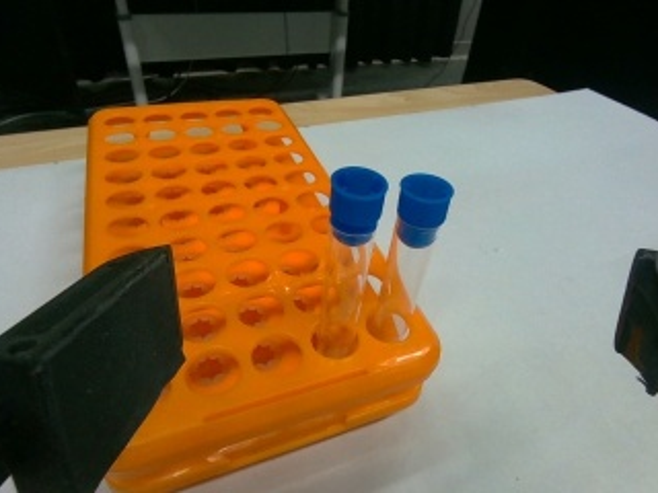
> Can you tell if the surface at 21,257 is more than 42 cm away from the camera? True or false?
False
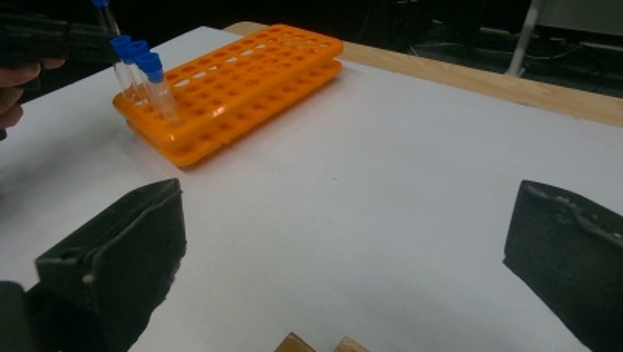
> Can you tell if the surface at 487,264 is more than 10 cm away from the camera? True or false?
True
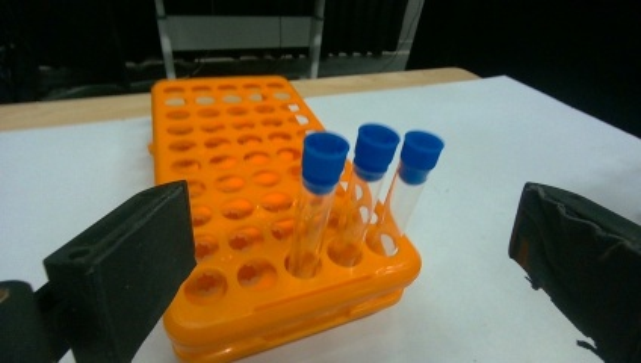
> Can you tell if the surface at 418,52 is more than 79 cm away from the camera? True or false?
True
